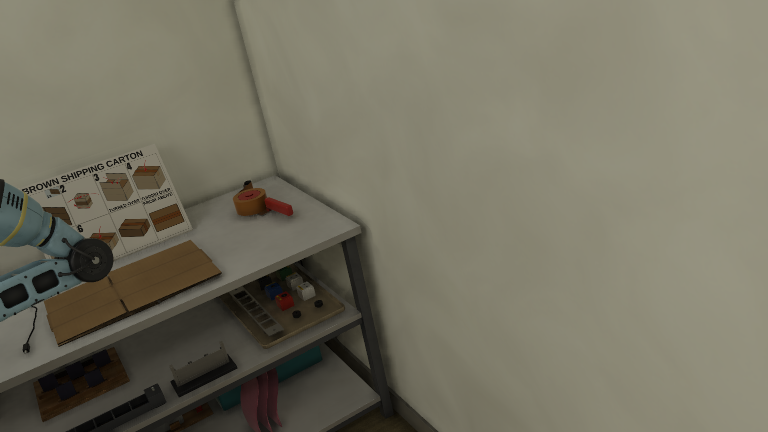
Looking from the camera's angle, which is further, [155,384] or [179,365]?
[179,365]

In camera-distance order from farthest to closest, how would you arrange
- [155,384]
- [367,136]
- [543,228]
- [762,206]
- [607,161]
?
[155,384], [367,136], [543,228], [607,161], [762,206]

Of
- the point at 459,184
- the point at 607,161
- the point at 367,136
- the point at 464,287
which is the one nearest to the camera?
the point at 607,161

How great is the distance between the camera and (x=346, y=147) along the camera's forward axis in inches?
75.21

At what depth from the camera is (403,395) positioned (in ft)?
7.42

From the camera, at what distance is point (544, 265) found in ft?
4.35

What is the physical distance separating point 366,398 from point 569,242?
4.112 feet

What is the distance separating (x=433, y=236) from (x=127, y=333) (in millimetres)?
804

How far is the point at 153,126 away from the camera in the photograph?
221.9cm

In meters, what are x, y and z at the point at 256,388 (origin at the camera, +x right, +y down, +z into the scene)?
(-0.409, 0.553, 2.174)

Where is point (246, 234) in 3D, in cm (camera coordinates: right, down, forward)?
(-41.9, 5.6, 206.5)

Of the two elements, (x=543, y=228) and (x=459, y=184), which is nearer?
(x=543, y=228)

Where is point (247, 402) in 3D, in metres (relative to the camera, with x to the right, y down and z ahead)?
(-0.446, 0.610, 2.218)

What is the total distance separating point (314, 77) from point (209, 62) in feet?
1.72

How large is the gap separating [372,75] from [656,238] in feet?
2.69

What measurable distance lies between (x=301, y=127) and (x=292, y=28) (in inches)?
13.22

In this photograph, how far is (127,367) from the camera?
6.857 ft

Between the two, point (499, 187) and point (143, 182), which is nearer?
point (499, 187)

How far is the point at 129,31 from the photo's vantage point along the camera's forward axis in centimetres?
209.9

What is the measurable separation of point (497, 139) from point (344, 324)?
1004 mm

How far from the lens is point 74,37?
2.02m

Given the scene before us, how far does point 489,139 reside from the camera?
132.6 cm

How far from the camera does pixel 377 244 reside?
1979 mm
